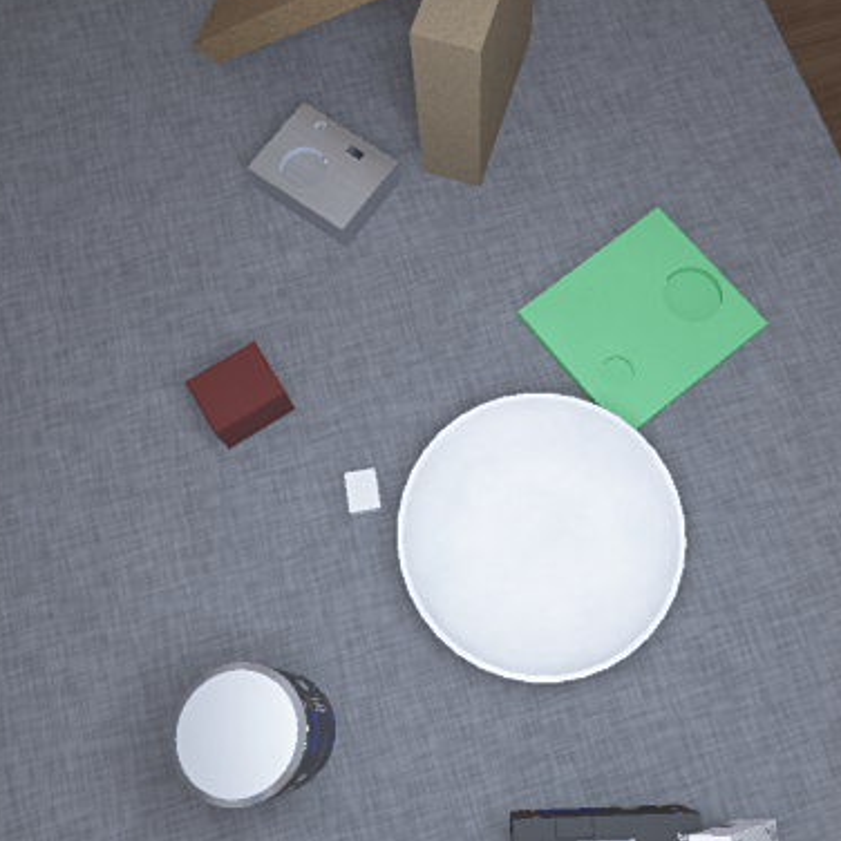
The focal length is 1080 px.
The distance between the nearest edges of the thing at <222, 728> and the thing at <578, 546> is 7.1 centimetres.
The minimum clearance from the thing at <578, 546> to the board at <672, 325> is 1.9 centimetres.
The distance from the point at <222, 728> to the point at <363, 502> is 17.8 centimetres.
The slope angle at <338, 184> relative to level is 1 deg.
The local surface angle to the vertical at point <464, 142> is 0 deg.
